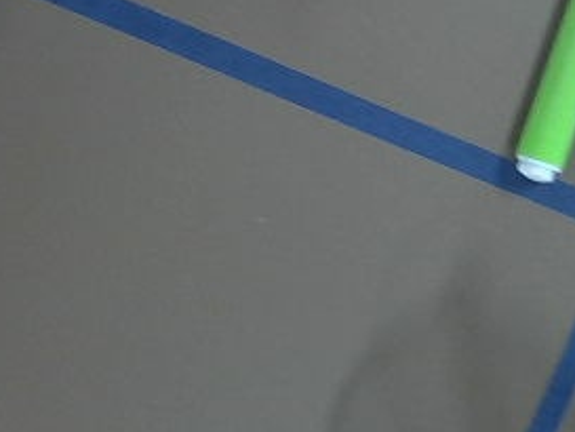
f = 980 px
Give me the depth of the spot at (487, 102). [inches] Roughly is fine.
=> approximately 13 inches
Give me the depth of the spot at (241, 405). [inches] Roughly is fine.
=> approximately 13 inches
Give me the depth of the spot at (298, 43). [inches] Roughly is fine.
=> approximately 12 inches
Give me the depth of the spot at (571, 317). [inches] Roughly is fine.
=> approximately 13 inches
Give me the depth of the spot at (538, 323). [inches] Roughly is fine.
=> approximately 13 inches
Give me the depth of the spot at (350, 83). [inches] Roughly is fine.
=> approximately 12 inches
